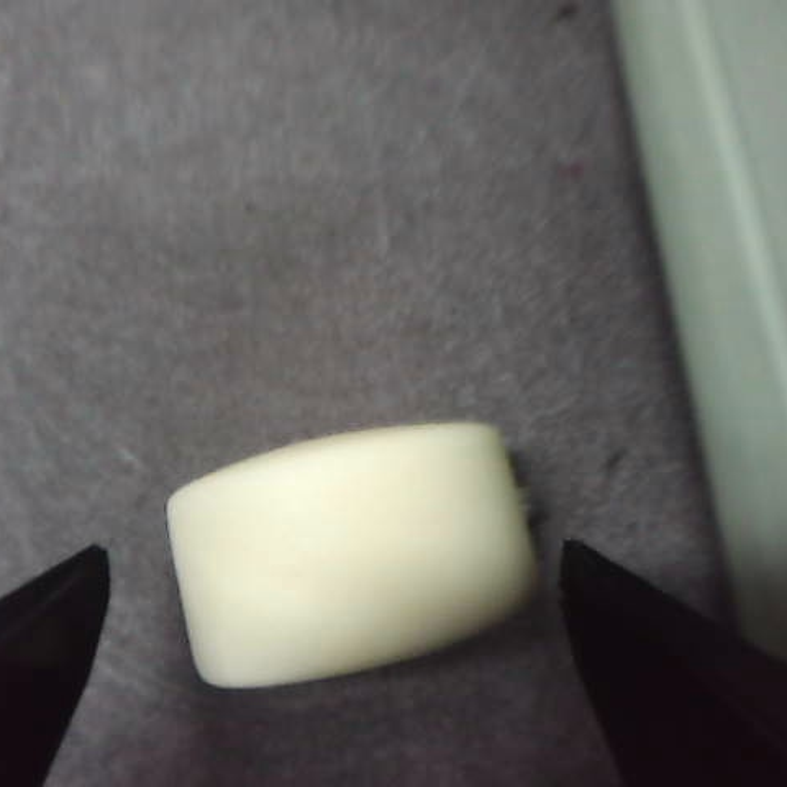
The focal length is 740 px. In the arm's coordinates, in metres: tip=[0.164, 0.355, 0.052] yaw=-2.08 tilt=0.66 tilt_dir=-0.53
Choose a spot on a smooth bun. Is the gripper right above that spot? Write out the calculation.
Smooth bun: at (353, 550)
Where the gripper would land: (340, 568)
Error right in the image ~ 0.001 m
Error up in the image ~ 0.003 m
Image right, in the arm's axes = (cos(yaw), sin(yaw)) = (cos(-2.08), sin(-2.08)) = (-0.487, -0.873)
Image up, in the arm's axes = (-sin(yaw), cos(yaw)) = (0.873, -0.487)
Move = error right * image right + error up * image up = 0.001 * (-0.487, -0.873) + 0.003 * (0.873, -0.487) = (0.002, -0.002) m
Goal = tip + move = (0.164, 0.355) + (0.002, -0.002) = (0.166, 0.353) m
Length of the move = sqrt(0.002**2 + (-0.002)**2) = 0.003 m
Lined up (within 0.02 m)? 0.003 < 0.02, so yes
